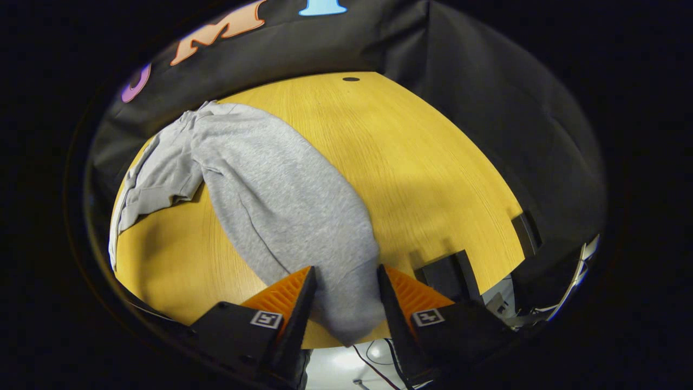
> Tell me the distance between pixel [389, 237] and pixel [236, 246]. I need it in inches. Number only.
6.2
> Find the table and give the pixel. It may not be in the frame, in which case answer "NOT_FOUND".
[433, 162]
